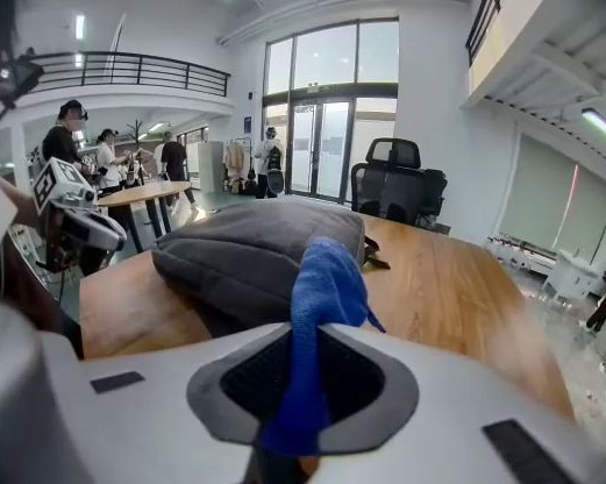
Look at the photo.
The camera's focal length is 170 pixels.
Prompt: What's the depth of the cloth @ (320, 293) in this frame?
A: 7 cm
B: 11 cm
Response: B: 11 cm

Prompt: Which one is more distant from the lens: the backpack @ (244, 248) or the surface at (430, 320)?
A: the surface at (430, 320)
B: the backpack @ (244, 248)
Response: A: the surface at (430, 320)

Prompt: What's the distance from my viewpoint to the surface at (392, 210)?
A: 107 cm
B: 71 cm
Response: A: 107 cm

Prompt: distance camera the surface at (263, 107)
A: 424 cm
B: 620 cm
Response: A: 424 cm

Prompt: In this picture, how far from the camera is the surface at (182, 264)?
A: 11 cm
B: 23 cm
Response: B: 23 cm

